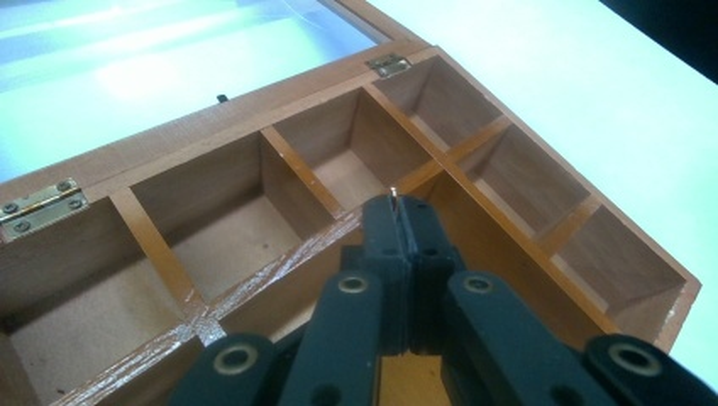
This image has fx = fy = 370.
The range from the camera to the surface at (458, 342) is 70 mm.
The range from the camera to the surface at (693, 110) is 362 mm.
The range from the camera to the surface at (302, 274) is 148 mm.
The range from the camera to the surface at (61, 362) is 145 mm.
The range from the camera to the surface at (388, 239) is 85 mm.
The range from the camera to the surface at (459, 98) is 228 mm.
